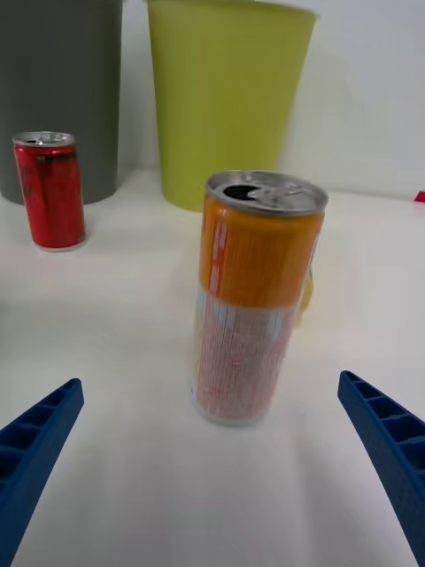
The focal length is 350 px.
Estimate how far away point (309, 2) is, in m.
0.464
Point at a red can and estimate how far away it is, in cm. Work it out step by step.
Position in the image: (49, 190)
Edges: (41, 131), (62, 248)
Size in the image = sqrt((62 - 41)^2 + (248 - 131)^2) = 119 px
Physical size ≈ 11.1 cm
Distance from the camera = focal length * physical size / size in the image = 350 * 11.1 / 119 = 32.6 cm
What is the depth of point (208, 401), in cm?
19.3
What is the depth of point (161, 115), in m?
0.432
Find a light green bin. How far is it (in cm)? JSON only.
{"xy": [227, 93], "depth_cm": 37.8}
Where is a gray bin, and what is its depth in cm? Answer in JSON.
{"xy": [58, 89], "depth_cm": 36.5}
